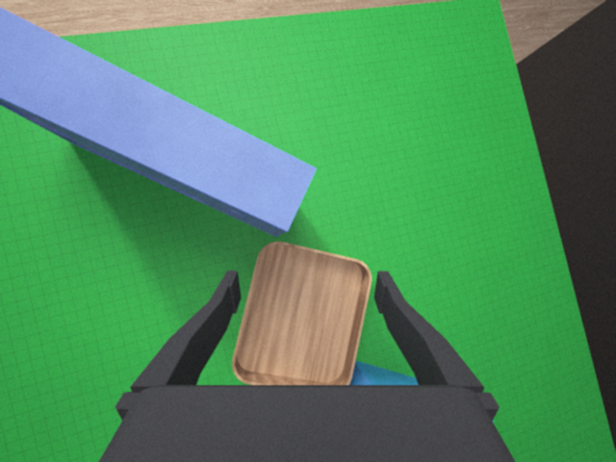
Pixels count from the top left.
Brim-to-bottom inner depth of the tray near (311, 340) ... 0.7 inches
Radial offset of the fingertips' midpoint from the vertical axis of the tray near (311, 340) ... 1.7 inches
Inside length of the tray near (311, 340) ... 4.8 inches
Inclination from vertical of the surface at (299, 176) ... 90°
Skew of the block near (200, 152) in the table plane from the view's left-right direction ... 24°
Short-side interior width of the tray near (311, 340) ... 4.2 inches
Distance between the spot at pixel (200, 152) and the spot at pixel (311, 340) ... 7.8 inches
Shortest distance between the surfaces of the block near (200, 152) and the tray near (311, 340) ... 0.2 inches
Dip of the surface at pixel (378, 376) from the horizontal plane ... 90°
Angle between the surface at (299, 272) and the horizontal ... 0°
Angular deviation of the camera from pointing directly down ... 11°
